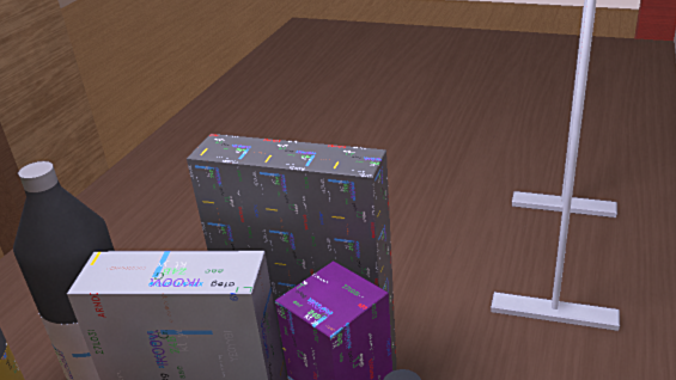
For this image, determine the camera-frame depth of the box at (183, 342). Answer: 66.3 centimetres
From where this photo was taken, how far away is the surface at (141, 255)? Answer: 68.2 centimetres
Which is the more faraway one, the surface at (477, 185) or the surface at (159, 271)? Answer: The surface at (477, 185)
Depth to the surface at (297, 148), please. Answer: 67.4 centimetres
